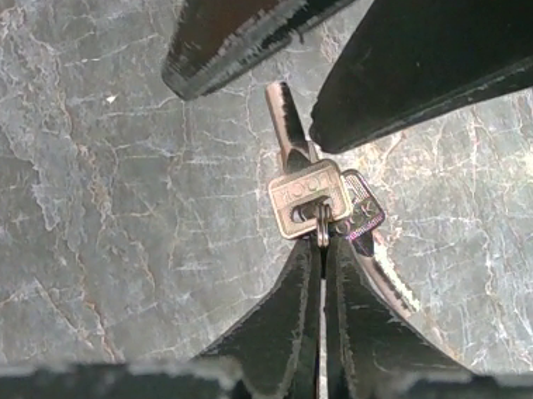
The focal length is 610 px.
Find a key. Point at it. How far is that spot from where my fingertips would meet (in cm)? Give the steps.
Where the fingertips would meet: pixel (323, 253), depth ~ 14.9 cm
Key: pixel (298, 190), depth ~ 14.5 cm
Forward = object depth - fingertip depth = 14.5 - 14.9 = -0.4 cm
Right of the fingertips ~ -0.6 cm
Down from the fingertips ~ -1.6 cm
Total distance = sqrt(forward**2 + right**2 + down**2) = sqrt((-0.4)**2 + (-0.6)**2 + (-1.6)**2) = 1.8 cm
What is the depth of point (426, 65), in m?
0.138
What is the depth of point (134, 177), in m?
0.265
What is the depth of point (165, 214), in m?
0.267
